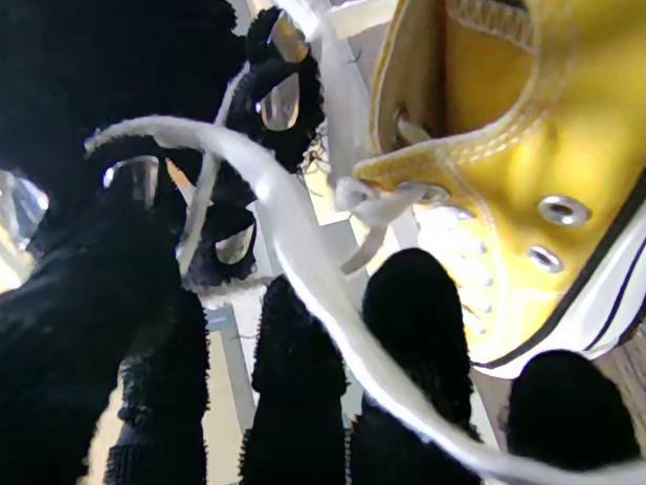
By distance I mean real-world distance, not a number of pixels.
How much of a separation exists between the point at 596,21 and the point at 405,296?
51 millimetres

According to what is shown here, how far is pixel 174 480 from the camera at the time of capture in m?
0.110

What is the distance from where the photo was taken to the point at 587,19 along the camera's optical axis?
76mm

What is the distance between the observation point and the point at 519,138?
100mm

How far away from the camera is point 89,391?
2.78 inches

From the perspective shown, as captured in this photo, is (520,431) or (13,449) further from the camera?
(520,431)

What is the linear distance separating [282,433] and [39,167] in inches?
2.81

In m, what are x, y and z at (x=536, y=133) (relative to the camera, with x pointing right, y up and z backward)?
(0.035, 0.018, -0.098)

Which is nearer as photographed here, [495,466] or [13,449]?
[13,449]

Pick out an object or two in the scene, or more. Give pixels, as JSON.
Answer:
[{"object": "white lace", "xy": [312, 254]}]

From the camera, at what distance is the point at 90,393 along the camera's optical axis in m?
0.070

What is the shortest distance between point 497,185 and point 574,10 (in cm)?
4.4

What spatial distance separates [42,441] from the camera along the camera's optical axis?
0.062m

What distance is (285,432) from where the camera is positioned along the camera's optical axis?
107 mm

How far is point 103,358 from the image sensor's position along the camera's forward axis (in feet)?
0.244

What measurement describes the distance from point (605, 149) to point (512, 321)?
0.287 ft

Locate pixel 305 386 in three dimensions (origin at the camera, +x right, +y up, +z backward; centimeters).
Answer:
(-0.4, -2.8, -11.0)

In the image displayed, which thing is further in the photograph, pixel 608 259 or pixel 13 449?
pixel 608 259
